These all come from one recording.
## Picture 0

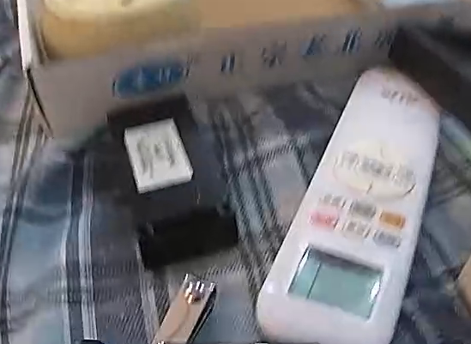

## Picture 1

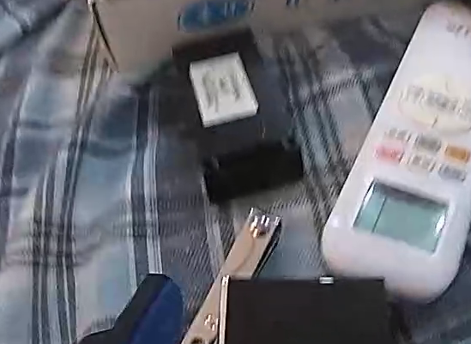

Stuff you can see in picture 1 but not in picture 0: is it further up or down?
Down
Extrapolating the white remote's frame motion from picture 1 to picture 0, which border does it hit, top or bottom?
Bottom
